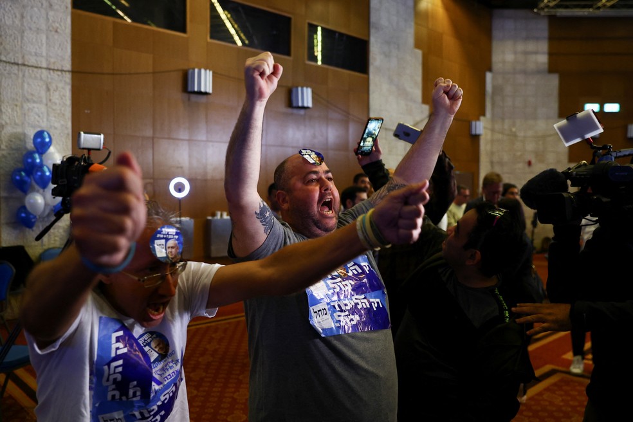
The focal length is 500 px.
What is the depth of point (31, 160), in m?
5.695
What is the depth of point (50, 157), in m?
5.918
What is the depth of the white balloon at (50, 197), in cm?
593.4
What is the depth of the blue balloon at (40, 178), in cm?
571.5
